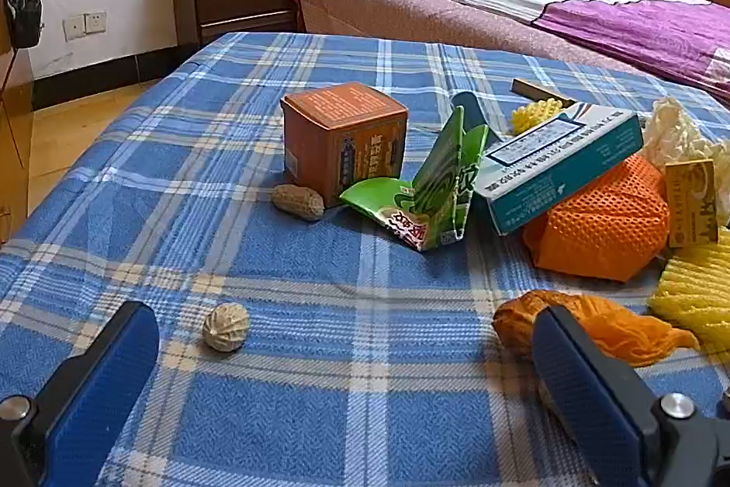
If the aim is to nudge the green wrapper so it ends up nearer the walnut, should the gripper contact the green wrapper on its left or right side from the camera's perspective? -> right
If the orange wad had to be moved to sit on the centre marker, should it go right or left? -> left
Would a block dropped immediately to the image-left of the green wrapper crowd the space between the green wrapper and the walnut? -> yes
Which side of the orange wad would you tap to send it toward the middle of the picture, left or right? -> right
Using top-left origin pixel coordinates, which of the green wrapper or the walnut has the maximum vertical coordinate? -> the walnut
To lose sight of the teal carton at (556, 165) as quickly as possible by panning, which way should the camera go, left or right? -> left
